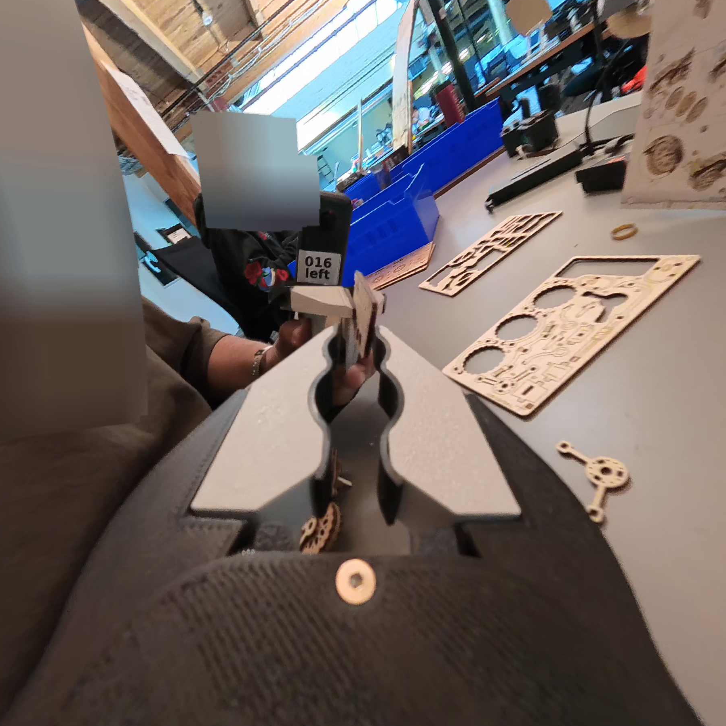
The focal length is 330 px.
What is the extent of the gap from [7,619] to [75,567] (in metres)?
0.031

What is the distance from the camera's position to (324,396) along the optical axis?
0.104 meters

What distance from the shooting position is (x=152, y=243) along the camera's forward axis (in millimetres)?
4561

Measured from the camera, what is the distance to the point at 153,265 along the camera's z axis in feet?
13.763

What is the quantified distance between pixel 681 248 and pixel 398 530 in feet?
0.922

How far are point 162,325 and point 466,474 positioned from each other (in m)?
0.396

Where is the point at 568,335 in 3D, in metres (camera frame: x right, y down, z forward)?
(0.145, -0.019, 0.232)

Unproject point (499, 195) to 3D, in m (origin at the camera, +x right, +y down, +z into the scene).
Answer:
(0.221, -0.270, 0.524)

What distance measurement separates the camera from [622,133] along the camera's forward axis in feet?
1.506

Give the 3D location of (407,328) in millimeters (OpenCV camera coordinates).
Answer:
(52, -41, 386)

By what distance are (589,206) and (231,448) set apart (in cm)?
44.3

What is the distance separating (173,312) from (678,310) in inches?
185.68

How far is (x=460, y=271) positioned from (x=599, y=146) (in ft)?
1.036

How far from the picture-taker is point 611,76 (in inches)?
72.35

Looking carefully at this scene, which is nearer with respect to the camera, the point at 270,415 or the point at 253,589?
the point at 253,589

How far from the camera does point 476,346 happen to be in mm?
280

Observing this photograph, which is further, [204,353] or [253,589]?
[204,353]

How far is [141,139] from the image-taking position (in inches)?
64.01

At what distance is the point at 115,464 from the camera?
23.1cm

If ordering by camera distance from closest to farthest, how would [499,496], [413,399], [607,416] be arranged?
[499,496] < [413,399] < [607,416]

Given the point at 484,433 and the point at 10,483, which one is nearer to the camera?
the point at 484,433

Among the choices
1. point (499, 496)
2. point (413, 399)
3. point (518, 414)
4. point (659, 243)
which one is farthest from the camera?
point (659, 243)

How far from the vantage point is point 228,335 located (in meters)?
0.426
